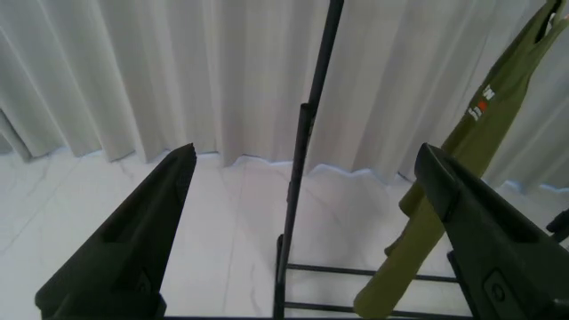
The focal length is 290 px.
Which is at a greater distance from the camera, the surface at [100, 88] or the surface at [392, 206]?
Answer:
surface at [392, 206]
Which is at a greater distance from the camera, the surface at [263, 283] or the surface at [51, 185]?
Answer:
surface at [51, 185]
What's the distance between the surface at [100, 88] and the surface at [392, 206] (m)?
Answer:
1.40
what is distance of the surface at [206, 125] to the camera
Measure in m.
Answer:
1.37
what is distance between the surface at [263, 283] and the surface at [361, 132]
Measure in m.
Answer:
0.78
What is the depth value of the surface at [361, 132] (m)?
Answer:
1.34
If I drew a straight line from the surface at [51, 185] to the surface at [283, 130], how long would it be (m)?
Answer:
1.06
